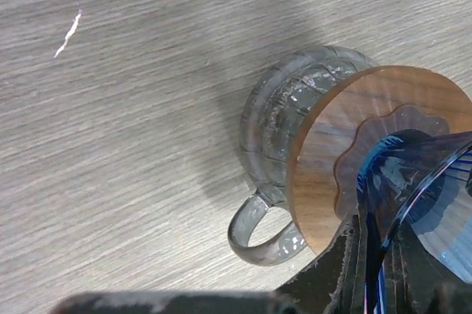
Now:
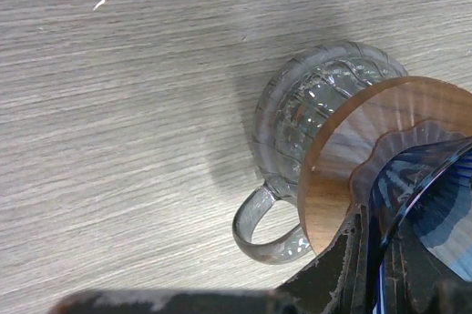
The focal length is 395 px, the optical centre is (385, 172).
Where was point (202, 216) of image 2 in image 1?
[195, 241]
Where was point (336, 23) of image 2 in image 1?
[296, 33]
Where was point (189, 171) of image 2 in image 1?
[175, 199]
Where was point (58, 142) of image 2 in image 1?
[42, 189]
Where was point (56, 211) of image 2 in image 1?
[51, 257]
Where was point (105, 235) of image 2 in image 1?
[102, 273]
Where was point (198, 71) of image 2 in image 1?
[167, 101]
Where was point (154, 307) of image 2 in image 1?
on the gripper
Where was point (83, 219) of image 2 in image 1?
[78, 261]
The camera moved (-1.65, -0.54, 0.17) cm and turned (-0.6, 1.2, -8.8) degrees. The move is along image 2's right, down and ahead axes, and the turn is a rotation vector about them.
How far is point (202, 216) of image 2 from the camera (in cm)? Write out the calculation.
Match in image 1: (195, 241)
Lens distortion: small
With the camera's turn undone = (195, 241) rotated by (0.6, -1.2, 8.8) degrees = (177, 207)
Disparity in x = 177 - 202 = -25 px
Pixels from centre = 177 - 385 = -208 px
Depth = (focal length * move right - pixels from centre * move ahead) / disparity = (395 * (-1.65) - (-208) * 0.17) / (-25) = (-651.75 - (-35.36)) / (-25) = -616.39 / (-25) = 24.7 cm
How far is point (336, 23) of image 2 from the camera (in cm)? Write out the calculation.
Match in image 1: (296, 33)
Lens distortion: small
With the camera's turn undone = (296, 33) rotated by (0.6, -1.2, 8.8) degrees = (310, 15)
Disparity in x = 310 - 336 = -26 px
Pixels from centre = 310 - 385 = -75 px
Depth = (focal length * move right - pixels from centre * move ahead) / disparity = (395 * (-1.65) - (-75) * 0.17) / (-26) = (-651.75 - (-12.75)) / (-26) = -639 / (-26) = 24.6 cm
